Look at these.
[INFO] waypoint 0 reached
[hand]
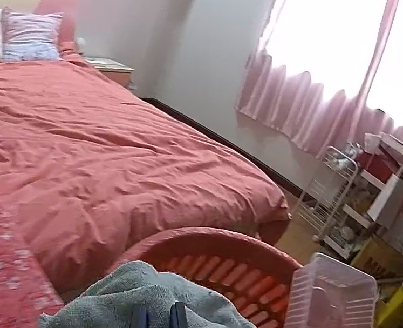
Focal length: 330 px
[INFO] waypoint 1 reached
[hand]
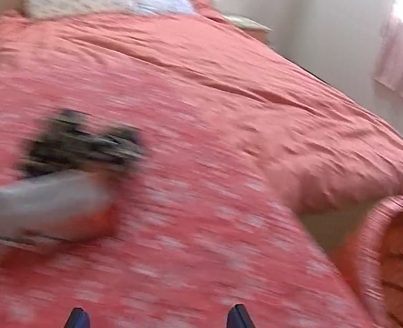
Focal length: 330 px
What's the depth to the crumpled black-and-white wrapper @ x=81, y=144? Approximately 19.8 centimetres.
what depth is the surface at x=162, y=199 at 23.5 centimetres from the camera.
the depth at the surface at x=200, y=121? Its depth is about 33.8 centimetres.
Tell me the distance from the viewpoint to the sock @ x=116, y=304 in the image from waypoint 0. 10.9 centimetres, roughly.
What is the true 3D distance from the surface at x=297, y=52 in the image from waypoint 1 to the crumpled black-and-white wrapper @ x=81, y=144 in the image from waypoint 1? Approximately 317.3 centimetres.
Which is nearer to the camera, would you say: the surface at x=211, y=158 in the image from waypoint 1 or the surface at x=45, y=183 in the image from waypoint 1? The surface at x=45, y=183 in the image from waypoint 1.
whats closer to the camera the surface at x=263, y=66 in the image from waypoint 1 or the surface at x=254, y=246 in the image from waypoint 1 That's the surface at x=254, y=246 in the image from waypoint 1.
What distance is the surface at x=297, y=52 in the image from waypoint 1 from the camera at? It's 300.8 centimetres away.
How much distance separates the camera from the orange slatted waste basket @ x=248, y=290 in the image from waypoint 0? I'd say 40.3 centimetres.
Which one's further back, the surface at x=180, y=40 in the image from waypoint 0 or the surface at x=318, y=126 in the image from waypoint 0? The surface at x=180, y=40 in the image from waypoint 0 is further away.
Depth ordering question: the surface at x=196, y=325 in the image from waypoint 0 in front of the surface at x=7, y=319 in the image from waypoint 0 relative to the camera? Yes.
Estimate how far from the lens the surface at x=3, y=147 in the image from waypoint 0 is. 87.4 centimetres or so.
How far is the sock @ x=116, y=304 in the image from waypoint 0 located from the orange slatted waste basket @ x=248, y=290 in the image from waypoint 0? Approximately 32.7 centimetres.
